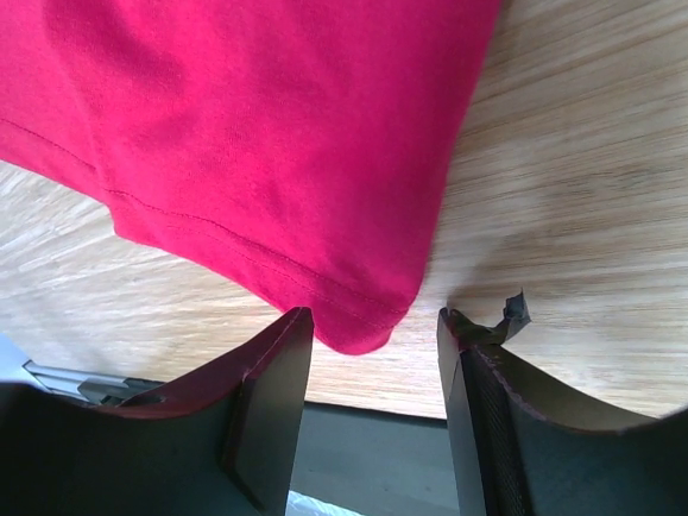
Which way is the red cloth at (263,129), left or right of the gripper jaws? Going by the photo, left.
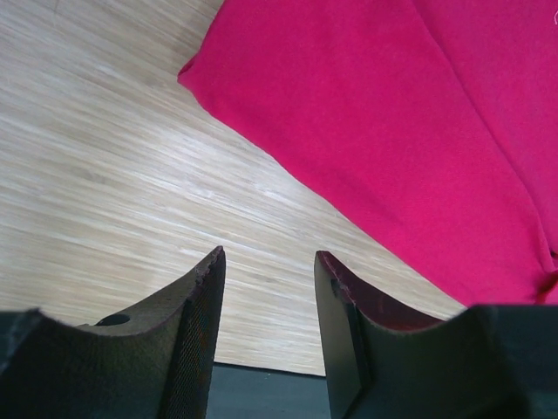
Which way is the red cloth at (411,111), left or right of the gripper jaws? Going by the photo, right.
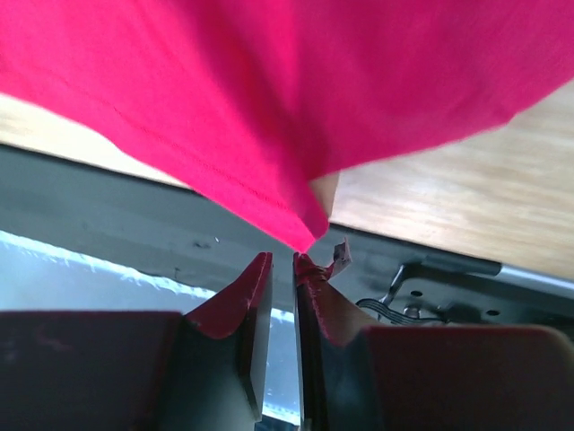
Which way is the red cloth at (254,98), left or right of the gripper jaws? Going by the photo, left.
